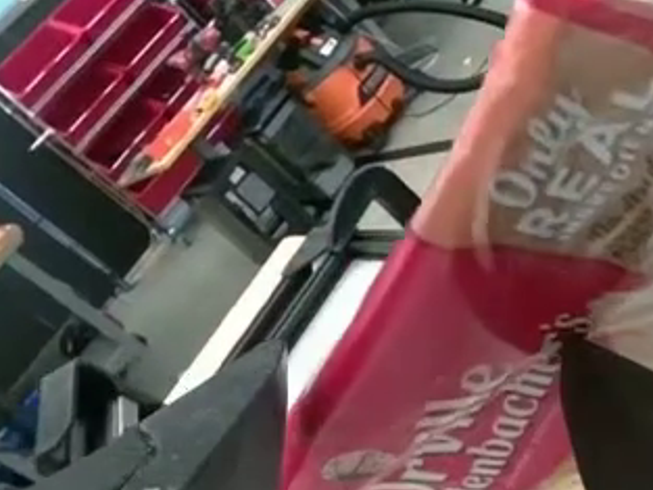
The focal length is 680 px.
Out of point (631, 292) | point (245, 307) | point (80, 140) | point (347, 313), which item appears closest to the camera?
point (631, 292)

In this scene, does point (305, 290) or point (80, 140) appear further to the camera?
point (80, 140)

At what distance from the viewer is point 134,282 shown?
4411 mm

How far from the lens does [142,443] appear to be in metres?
0.071

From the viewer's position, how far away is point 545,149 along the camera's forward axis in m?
0.084

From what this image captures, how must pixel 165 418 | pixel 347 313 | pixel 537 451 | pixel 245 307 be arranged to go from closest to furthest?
1. pixel 165 418
2. pixel 537 451
3. pixel 347 313
4. pixel 245 307

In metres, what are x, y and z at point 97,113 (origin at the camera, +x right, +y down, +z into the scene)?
(-1.328, -0.762, 3.975)

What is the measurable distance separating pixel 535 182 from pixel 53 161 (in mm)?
4348

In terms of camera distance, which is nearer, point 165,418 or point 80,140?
point 165,418

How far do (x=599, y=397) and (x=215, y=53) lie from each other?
3158 mm

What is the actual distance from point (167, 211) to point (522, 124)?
425.6 centimetres

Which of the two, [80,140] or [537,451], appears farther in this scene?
[80,140]

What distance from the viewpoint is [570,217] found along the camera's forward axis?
89mm

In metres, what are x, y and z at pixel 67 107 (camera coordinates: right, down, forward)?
(-1.493, -0.796, 3.968)

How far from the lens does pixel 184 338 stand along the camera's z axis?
3168 mm

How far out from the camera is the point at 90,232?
411.0cm

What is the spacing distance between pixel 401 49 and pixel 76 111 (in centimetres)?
193.3

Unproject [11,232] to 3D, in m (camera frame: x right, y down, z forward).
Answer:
(-1.070, -0.042, 2.336)

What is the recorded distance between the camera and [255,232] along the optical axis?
9.258 ft

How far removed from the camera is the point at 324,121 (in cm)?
301.2

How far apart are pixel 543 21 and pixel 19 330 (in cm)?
357.7

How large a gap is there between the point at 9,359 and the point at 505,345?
355.0cm

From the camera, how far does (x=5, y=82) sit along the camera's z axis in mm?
3894
